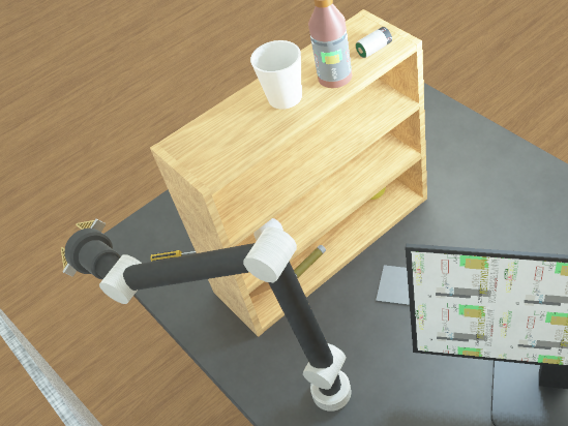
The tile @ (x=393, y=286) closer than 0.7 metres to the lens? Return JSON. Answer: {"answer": false}
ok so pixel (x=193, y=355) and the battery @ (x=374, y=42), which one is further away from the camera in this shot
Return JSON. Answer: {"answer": "pixel (x=193, y=355)"}
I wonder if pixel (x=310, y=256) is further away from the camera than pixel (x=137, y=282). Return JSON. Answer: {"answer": true}
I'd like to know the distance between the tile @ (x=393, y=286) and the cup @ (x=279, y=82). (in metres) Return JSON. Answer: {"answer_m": 0.53}
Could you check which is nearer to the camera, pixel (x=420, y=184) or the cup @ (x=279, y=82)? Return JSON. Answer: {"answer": "cup @ (x=279, y=82)"}
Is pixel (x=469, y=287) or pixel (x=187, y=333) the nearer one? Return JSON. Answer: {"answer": "pixel (x=469, y=287)"}
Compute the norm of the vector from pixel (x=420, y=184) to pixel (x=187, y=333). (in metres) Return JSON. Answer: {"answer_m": 0.60}
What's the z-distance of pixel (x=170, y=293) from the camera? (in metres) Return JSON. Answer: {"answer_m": 1.61}
